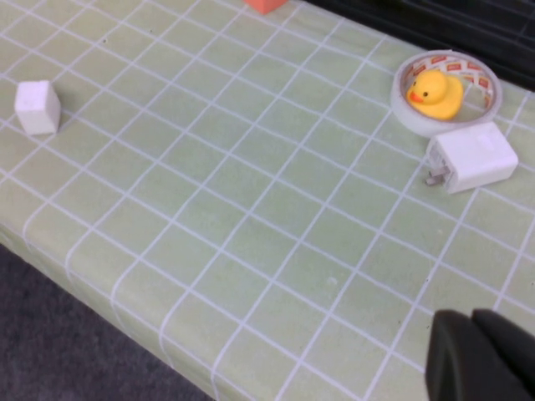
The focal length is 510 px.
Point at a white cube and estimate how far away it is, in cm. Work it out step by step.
Position in the image: (37, 107)
Edges: (37, 81), (37, 134)
Size in the image = 134 − 81 = 53 px
Actual size ≈ 4.6 cm
Distance = focal length × actual size / size in the image = 510 × 4.6 / 53 = 44.3 cm
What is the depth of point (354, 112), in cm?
45.8
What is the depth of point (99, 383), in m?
1.069
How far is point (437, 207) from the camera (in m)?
0.406
